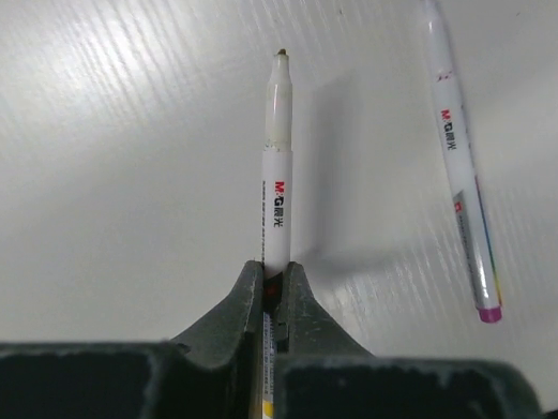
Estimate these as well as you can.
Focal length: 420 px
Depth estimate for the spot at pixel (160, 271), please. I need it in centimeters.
Estimated at 18.3 cm.
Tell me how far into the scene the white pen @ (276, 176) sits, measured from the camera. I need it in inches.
5.3 in from the camera.
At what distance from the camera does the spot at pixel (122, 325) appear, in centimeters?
Depth: 19.0 cm.
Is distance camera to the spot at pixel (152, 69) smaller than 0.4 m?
yes
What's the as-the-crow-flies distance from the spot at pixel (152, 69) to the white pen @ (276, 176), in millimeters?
Just about 72 mm.
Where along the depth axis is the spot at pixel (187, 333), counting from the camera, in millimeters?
85 mm or so.
